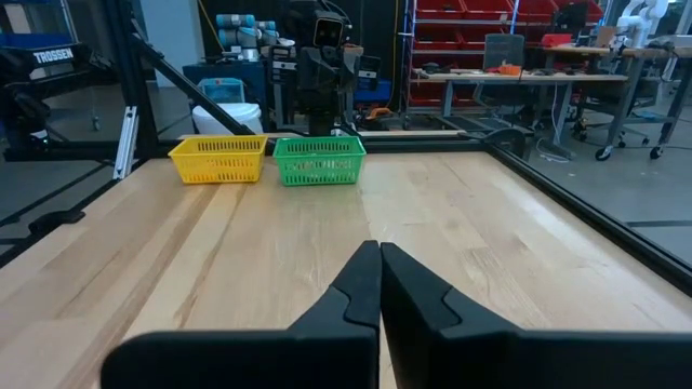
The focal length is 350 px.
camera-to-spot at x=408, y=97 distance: 3887mm
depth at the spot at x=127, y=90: 661mm
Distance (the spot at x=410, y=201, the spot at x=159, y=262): 350mm
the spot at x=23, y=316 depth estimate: 318mm
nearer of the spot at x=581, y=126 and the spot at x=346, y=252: the spot at x=346, y=252
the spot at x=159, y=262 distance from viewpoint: 396mm
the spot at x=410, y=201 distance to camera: 544mm
